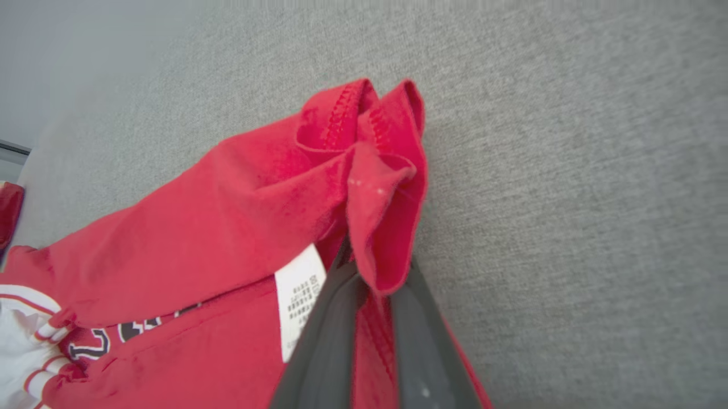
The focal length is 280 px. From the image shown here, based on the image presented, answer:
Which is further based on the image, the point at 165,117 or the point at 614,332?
the point at 165,117

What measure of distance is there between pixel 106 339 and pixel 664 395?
28.0cm

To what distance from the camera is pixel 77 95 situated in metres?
0.36

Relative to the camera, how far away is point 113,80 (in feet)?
0.97

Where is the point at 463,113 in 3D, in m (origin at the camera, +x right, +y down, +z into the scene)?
(0.039, -0.035, 0.110)

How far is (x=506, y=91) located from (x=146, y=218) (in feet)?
0.64

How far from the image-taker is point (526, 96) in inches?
3.98

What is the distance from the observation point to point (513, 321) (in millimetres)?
91

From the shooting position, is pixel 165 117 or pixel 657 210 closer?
pixel 657 210

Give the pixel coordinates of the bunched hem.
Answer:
(375, 187)

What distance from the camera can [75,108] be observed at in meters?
0.34

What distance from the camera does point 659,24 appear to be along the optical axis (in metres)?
0.09

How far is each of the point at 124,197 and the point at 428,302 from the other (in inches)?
9.51

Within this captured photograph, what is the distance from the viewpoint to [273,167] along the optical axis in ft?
0.40

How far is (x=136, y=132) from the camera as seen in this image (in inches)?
8.85

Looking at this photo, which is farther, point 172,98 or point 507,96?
point 172,98

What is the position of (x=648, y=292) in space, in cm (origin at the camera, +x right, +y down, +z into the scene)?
(8.3, 2.6, 7.8)

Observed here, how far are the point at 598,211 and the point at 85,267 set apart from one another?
276mm
